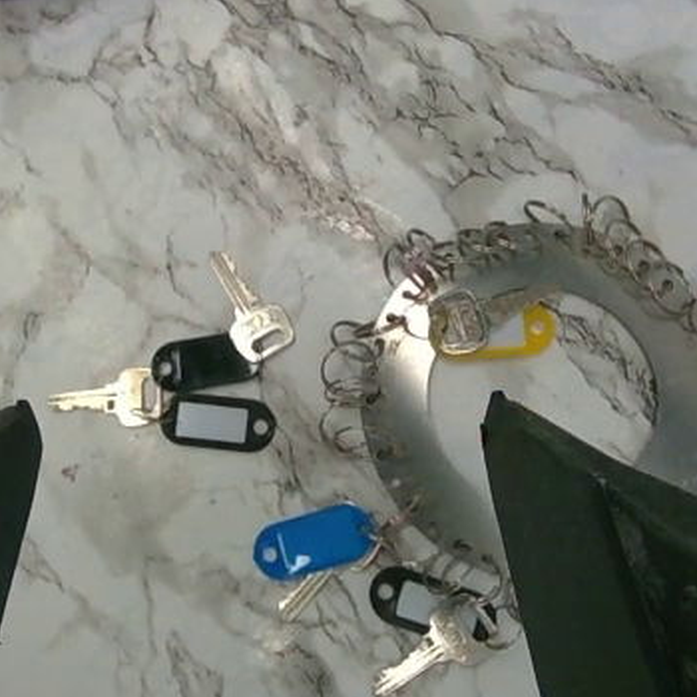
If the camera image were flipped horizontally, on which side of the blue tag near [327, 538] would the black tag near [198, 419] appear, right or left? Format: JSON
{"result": "right"}
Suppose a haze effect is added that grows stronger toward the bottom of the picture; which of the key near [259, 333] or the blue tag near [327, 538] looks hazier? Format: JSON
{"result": "the blue tag"}
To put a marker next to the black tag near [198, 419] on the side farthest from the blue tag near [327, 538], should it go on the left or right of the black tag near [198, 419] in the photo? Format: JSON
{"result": "left"}
